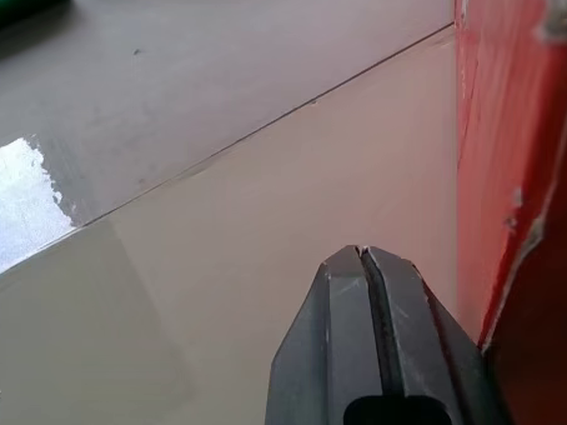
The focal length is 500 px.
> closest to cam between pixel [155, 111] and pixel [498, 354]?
pixel [498, 354]
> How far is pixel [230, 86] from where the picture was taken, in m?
0.174
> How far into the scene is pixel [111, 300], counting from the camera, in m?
0.129
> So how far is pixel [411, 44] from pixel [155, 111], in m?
0.091
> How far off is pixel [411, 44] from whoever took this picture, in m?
0.170
